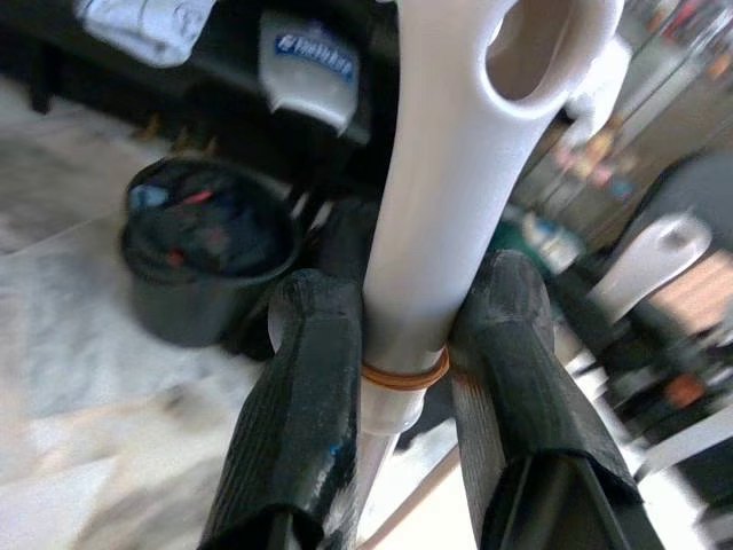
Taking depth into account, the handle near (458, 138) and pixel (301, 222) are 977 mm apart.
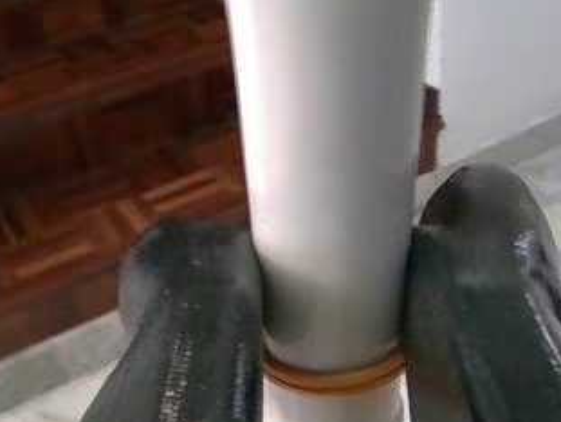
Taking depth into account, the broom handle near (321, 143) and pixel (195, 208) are 1125 mm apart.
